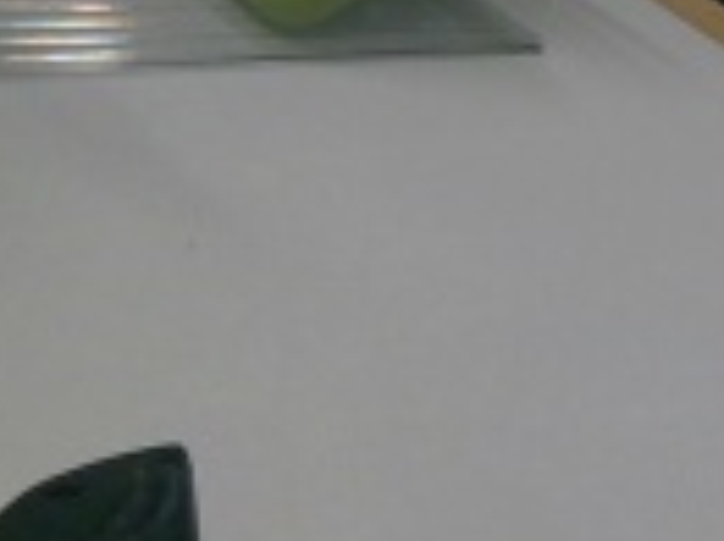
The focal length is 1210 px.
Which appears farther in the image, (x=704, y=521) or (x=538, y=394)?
(x=538, y=394)

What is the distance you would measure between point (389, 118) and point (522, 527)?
0.175 m

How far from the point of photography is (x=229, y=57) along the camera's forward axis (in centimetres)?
39.9

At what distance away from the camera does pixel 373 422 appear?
0.877ft

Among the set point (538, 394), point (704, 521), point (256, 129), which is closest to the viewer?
point (704, 521)

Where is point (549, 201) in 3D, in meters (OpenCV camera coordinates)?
(0.058, -0.021, 0.368)

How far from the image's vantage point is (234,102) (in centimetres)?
37.7

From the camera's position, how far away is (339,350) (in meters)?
0.286

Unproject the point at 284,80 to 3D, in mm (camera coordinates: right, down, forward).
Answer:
(-22, -58, 397)

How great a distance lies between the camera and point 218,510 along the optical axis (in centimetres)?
23.7

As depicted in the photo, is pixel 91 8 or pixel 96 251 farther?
pixel 91 8

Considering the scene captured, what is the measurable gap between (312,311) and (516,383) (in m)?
0.052

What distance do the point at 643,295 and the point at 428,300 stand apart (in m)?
0.066

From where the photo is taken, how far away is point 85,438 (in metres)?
0.247

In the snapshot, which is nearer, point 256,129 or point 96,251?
point 96,251

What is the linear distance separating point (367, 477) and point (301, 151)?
0.436ft

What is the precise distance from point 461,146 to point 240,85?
69 mm

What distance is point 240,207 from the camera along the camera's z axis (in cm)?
32.9

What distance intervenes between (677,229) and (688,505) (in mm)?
131

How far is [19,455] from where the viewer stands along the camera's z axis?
0.240 meters

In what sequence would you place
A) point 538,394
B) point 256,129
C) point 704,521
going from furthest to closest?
point 256,129, point 538,394, point 704,521

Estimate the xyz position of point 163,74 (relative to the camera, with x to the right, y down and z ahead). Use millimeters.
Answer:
(-56, -56, 381)

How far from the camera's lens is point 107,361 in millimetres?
267
